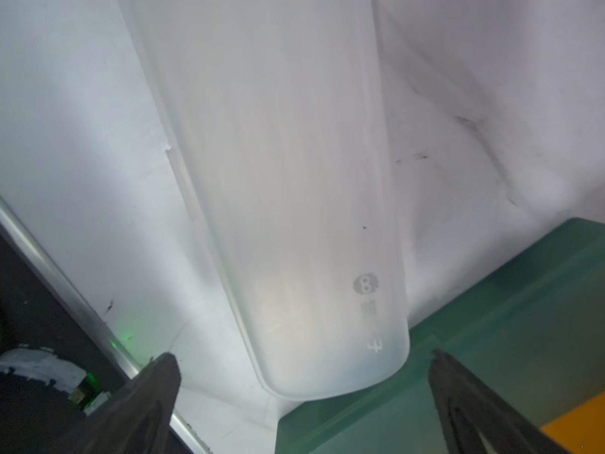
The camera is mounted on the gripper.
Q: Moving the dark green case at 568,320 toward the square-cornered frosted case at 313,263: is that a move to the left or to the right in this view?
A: left
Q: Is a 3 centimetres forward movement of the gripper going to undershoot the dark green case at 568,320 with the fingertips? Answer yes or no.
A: no
